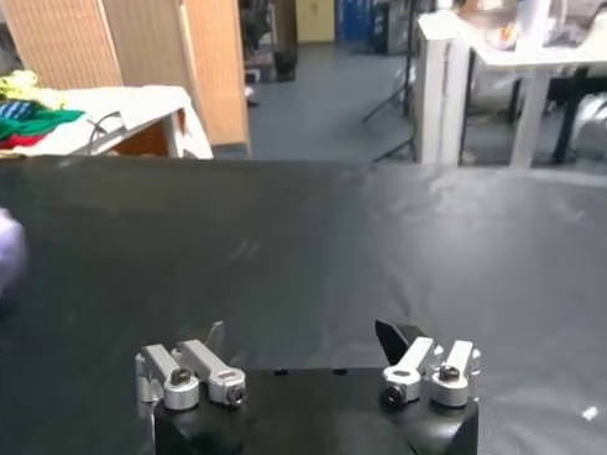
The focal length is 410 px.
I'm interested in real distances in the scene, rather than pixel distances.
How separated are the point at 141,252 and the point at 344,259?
0.789 ft

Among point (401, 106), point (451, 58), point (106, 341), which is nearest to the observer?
point (106, 341)

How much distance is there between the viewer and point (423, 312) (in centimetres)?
36.5

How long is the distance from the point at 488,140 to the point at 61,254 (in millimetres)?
2856

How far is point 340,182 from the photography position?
23.51 inches

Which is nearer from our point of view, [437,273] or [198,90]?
[437,273]

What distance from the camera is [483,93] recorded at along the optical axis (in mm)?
3419

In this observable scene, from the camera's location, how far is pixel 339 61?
5772mm

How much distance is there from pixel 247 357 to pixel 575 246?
13.87 inches

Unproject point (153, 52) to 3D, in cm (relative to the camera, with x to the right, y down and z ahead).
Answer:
(-82.6, -96.3, 220.7)

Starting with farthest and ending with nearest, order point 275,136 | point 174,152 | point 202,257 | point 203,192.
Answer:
1. point 275,136
2. point 174,152
3. point 203,192
4. point 202,257

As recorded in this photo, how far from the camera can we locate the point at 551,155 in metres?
2.405

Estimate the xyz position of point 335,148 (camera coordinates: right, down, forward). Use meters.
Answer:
(0.225, -0.559, 2.939)

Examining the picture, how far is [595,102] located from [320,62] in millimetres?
3995

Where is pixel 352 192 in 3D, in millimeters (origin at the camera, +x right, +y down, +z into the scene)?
(67, -48, 568)

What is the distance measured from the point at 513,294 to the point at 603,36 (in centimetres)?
115.7

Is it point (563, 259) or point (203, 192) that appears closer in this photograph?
point (563, 259)

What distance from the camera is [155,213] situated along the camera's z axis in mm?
557

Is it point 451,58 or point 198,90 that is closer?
point 451,58

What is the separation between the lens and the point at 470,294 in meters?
0.380

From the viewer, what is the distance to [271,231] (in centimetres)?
49.5

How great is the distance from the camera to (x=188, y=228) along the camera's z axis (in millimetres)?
518

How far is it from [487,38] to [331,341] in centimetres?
140.8
